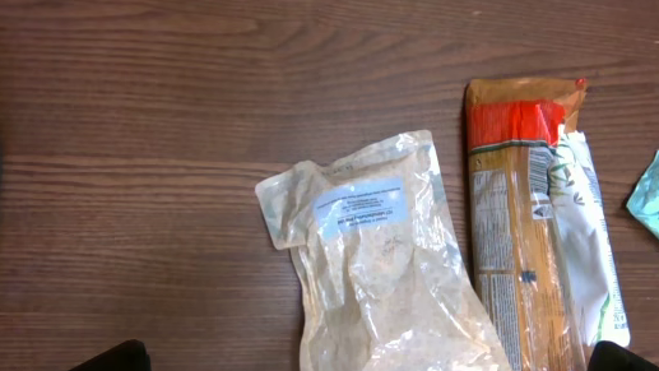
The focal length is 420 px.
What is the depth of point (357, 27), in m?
0.364
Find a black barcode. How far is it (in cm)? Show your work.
Location: (539, 152)
Opposite edges: (540, 147), (540, 193)
Apparent span = 193 - 147 = 46 px
True span ≈ 3.5 cm
Depth = focal length * true span / apparent span = 420 * 3.5 / 46 = 32.0 cm
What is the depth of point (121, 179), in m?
0.311
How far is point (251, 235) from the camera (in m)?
0.323
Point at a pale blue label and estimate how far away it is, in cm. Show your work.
Location: (369, 203)
Opposite edges: (355, 184), (365, 226)
Apparent span = sqrt((365 - 355)^2 + (226 - 184)^2) = 43 px
True span ≈ 3.2 cm
Depth = focal length * true span / apparent span = 420 * 3.2 / 43 = 31.3 cm
